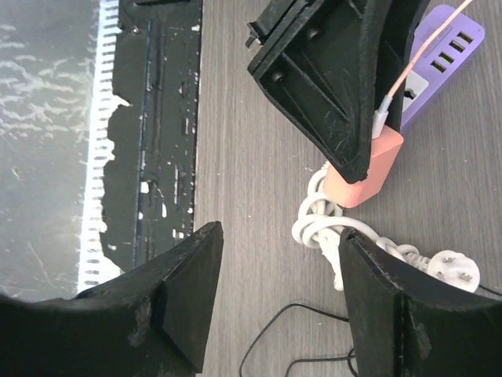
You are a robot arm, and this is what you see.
How far should I advance the hand so its fingertips are level with the pink plug at pixel (378, 169)? Around 0.061 m
is the pink plug at pixel (378, 169) on the gripper's right side
Yes or no? Yes
how far ahead of the gripper tips is the purple socket strip at pixel (437, 67) along its axis Around 0.176 m
Is the purple socket strip at pixel (437, 67) positioned to the left or right of the gripper in this frame? Right
